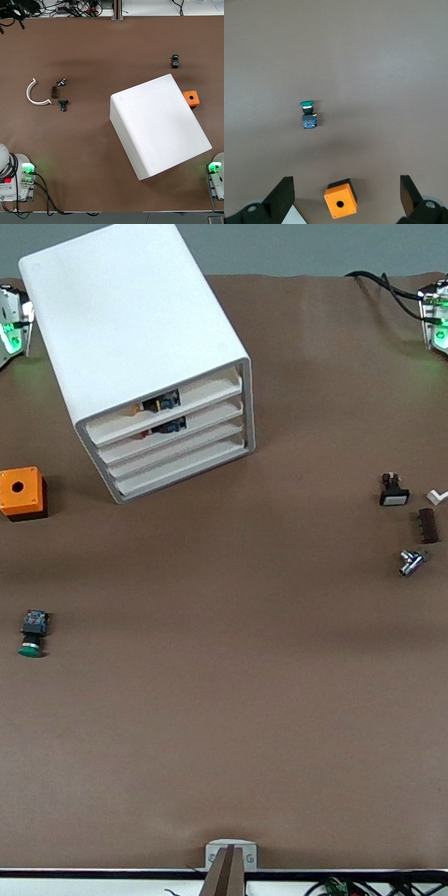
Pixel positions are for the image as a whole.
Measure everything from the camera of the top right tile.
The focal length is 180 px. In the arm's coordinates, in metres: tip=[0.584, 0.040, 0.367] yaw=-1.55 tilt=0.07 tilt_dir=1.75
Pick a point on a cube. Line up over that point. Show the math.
Cube: pixel (340, 199)
Going straight down, the gripper lands at: (363, 116)
Error right in the image ≈ -0.066 m
Error up in the image ≈ -0.229 m
Image right, in the arm's axes = (cos(yaw), sin(yaw)) = (cos(-1.55), sin(-1.55)) = (0.021, -1.000)
Image up, in the arm's axes = (-sin(yaw), cos(yaw)) = (1.000, 0.021)
Move = error right * image right + error up * image up = -0.066 * (0.021, -1.000) + (-0.229) * (1.000, 0.021) = (-0.230, 0.061) m
Goal = tip + move = (0.584, 0.040) + (-0.230, 0.061) = (0.354, 0.101) m
Distance to move = sqrt((-0.230)^2 + 0.061^2) = 0.238 m
Lined up before the move (within 0.02 m)? 0.238 >= 0.02, so no
